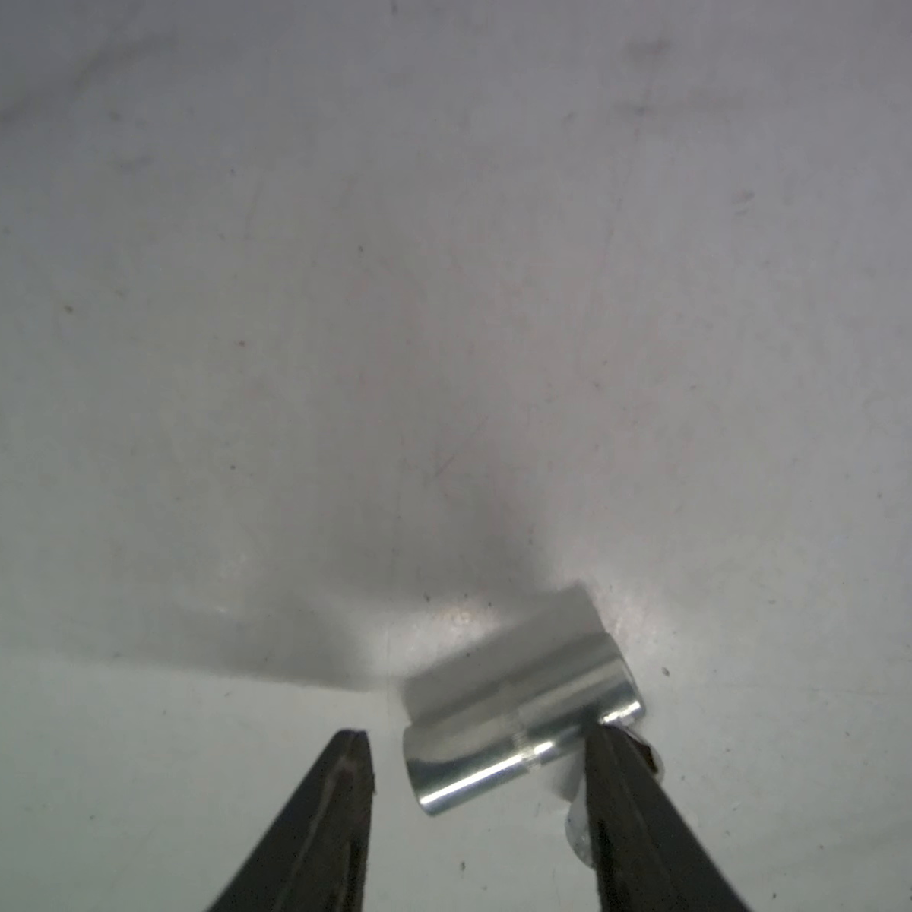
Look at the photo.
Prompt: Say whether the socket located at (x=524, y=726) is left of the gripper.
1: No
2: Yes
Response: 1

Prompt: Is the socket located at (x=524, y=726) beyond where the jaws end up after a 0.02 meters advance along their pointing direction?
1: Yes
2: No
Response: 2

